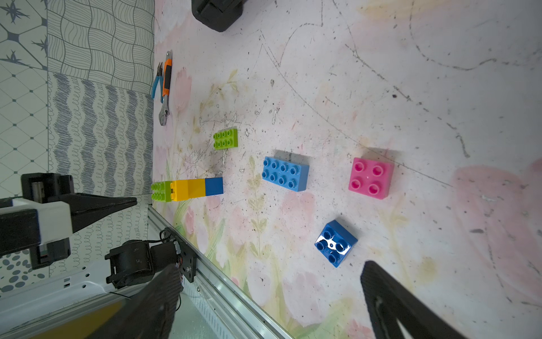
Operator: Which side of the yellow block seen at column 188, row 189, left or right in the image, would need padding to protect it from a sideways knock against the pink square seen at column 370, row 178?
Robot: right
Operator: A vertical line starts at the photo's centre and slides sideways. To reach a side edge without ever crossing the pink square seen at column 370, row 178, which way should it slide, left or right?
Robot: left
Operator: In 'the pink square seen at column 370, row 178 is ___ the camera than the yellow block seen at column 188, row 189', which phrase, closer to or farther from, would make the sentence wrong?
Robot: farther from
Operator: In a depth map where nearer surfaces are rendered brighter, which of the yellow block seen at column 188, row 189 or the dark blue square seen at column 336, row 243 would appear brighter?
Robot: the dark blue square
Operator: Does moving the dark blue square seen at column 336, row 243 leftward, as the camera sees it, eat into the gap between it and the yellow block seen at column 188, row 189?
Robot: yes
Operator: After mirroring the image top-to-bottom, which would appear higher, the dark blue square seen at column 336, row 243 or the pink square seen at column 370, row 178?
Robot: the dark blue square
